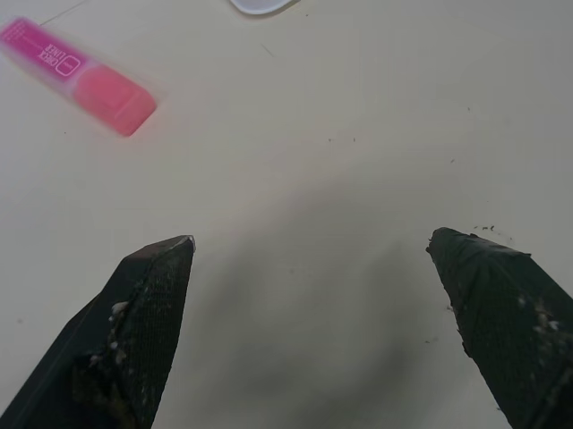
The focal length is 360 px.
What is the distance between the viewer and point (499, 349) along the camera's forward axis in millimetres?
72

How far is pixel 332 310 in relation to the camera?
0.447 ft

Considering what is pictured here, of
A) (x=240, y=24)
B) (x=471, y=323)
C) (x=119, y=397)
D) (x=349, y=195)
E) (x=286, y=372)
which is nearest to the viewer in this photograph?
(x=119, y=397)

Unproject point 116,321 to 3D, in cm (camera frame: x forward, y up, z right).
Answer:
(6.0, -1.8, -2.9)

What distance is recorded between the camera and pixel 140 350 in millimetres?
65

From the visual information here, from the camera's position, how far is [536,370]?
0.204ft

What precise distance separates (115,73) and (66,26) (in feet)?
0.256

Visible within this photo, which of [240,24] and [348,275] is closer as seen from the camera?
[348,275]

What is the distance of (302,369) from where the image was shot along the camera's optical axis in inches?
4.98

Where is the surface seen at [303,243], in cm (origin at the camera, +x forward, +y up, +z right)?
(14.9, -1.1, 0.7)

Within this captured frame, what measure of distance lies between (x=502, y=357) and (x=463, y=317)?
0.049ft

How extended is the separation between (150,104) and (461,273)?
0.163 m

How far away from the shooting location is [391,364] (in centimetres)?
12.1

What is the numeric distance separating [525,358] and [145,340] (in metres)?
0.071

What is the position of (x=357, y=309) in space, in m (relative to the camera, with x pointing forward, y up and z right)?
(0.135, -0.036, 0.027)

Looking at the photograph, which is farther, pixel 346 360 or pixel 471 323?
pixel 346 360

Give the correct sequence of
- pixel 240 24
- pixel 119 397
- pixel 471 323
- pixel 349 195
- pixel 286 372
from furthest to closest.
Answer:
pixel 240 24 > pixel 349 195 > pixel 286 372 > pixel 471 323 > pixel 119 397

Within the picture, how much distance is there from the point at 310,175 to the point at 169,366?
103mm

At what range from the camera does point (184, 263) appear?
9.5cm

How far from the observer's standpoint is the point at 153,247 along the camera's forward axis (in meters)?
0.086

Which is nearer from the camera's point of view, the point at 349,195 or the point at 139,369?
the point at 139,369

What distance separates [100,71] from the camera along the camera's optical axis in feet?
0.574
